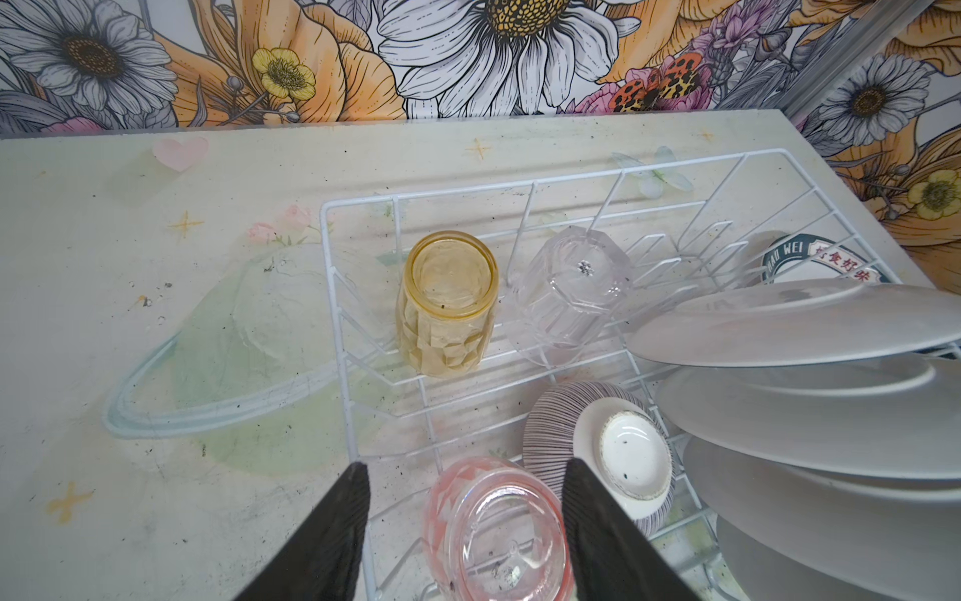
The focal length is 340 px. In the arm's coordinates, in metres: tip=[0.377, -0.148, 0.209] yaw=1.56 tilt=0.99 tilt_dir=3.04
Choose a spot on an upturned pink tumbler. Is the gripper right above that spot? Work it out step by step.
Upturned pink tumbler: pixel (494, 531)
Going straight down, the gripper lands at: (439, 490)
Offset right in the image ≈ 0.026 m
Offset up in the image ≈ -0.017 m
Image right, in the arm's axes = (cos(yaw), sin(yaw)) = (cos(1.56), sin(1.56)) = (0.011, 1.000)
Image up, in the arm's axes = (-sin(yaw), cos(yaw)) = (-1.000, 0.011)
Move = offset right · image right + offset up · image up = 0.026 · (0.011, 1.000) + (-0.017) · (-1.000, 0.011) = (0.017, 0.026) m
New position = tip + move = (0.377, -0.148) + (0.017, 0.026) = (0.394, -0.122) m
Distance to move = √(0.017² + 0.026²) = 0.031 m
Lined up (within 0.02 m)? 0.031 ≥ 0.02, so no
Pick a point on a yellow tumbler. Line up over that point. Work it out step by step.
Yellow tumbler: pixel (447, 302)
Going straight down, the gripper lands at: (439, 490)
Offset right in the image ≈ 0.000 m
Offset up in the image ≈ 0.095 m
Image right, in the arm's axes = (cos(yaw), sin(yaw)) = (cos(1.56), sin(1.56)) = (0.011, 1.000)
Image up, in the arm's axes = (-sin(yaw), cos(yaw)) = (-1.000, 0.011)
Move = offset right · image right + offset up · image up = 0.000 · (0.011, 1.000) + 0.095 · (-1.000, 0.011) = (-0.095, 0.001) m
New position = tip + move = (0.377, -0.148) + (-0.095, 0.001) = (0.282, -0.147) m
Distance to move = √((-0.095)² + 0.001²) = 0.095 m
Lined up to begin with (within 0.02 m)? 0.095 ≥ 0.02, so no
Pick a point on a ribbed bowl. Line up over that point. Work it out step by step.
Ribbed bowl: pixel (598, 442)
Going straight down, the gripper lands at: (439, 490)
Offset right in the image ≈ 0.103 m
Offset up in the image ≈ 0.024 m
Image right, in the arm's axes = (cos(yaw), sin(yaw)) = (cos(1.56), sin(1.56)) = (0.011, 1.000)
Image up, in the arm's axes = (-sin(yaw), cos(yaw)) = (-1.000, 0.011)
Move = offset right · image right + offset up · image up = 0.103 · (0.011, 1.000) + 0.024 · (-1.000, 0.011) = (-0.023, 0.103) m
New position = tip + move = (0.377, -0.148) + (-0.023, 0.103) = (0.354, -0.045) m
Distance to move = √((-0.023)² + 0.103²) = 0.106 m
Lined up to begin with (within 0.02 m)? 0.106 ≥ 0.02, so no
